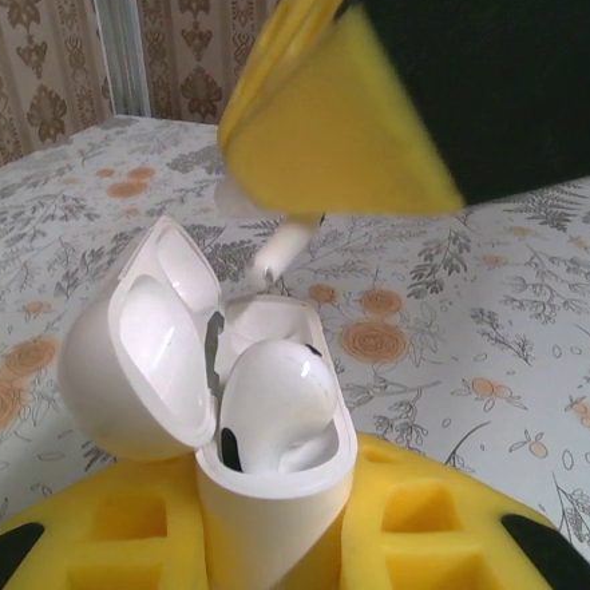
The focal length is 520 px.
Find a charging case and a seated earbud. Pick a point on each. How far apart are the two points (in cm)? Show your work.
Charging case: at (139, 369), depth ≈ 6.0 cm
Seated earbud: at (278, 402), depth ≈ 6.5 cm
Difference across the image ≈ 1.7 cm
Depth difference = 6.5 - 6.0 = 0.5 cm
Total distance = √(difference across the image² + depth difference²) = √(1.7² + 0.5²) = 1.8 cm
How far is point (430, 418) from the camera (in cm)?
26.0
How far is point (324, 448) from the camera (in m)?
0.067
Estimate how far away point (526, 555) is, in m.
0.054
